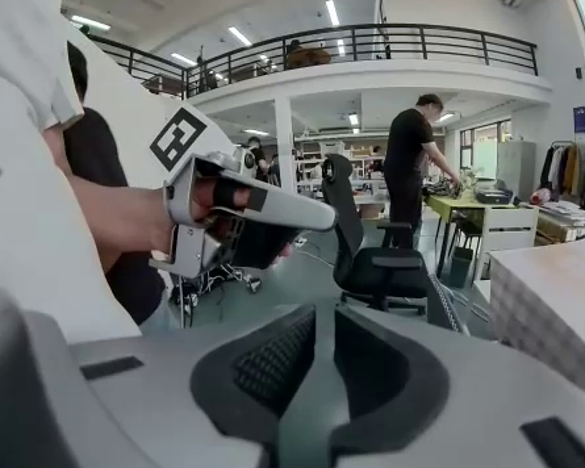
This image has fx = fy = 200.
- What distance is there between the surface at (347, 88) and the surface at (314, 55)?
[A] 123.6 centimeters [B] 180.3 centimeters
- A
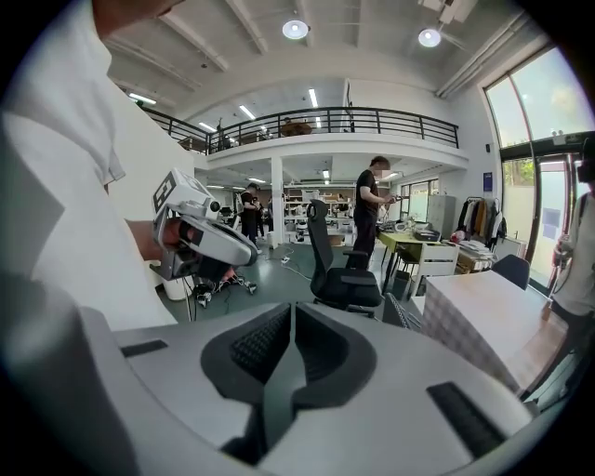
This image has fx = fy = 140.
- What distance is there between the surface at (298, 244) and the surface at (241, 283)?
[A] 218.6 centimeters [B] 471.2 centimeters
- A
